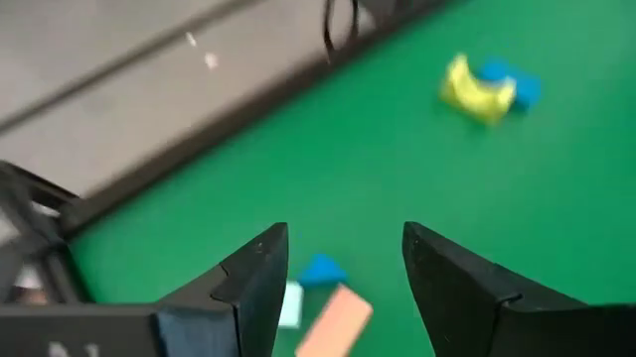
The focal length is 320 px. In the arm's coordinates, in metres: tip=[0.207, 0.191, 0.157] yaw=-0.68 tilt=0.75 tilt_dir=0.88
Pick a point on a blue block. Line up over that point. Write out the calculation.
Blue block: at (323, 273)
Spot straight below the gripper: (333, 283)
Offset right in the image ≈ -0.008 m
Offset up in the image ≈ 0.008 m
Image right, in the arm's axes = (cos(yaw), sin(yaw)) = (cos(-0.68), sin(-0.68)) = (0.778, -0.629)
Image up, in the arm's axes = (-sin(yaw), cos(yaw)) = (0.629, 0.778)
Move = offset right · image right + offset up · image up = -0.008 · (0.778, -0.629) + 0.008 · (0.629, 0.778) = (-0.001, 0.011) m
Goal = tip + move = (0.207, 0.191) + (-0.001, 0.011) = (0.206, 0.202) m
Length of the move = √((-0.001)² + 0.011²) = 0.011 m
Already lined up (within 0.02 m)? 0.011 < 0.02, so yes
